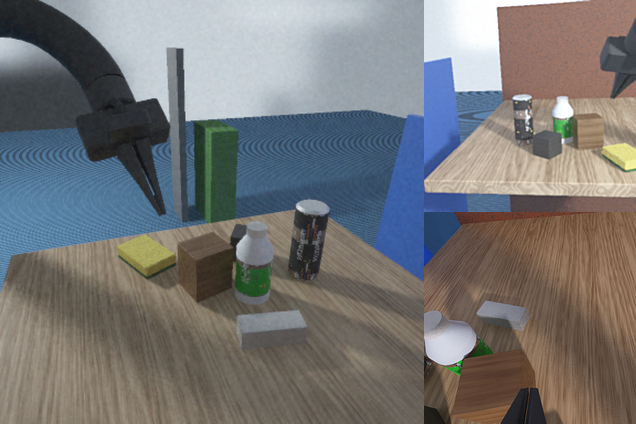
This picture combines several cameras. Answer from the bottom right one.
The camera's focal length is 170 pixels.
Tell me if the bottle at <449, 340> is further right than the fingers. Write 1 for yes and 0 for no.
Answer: 0
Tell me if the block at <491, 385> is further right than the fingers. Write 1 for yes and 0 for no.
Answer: 0
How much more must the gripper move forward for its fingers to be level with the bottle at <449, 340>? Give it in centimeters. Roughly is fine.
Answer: Roughly 8 cm.
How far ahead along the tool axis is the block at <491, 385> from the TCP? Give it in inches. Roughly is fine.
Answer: 2 in more.
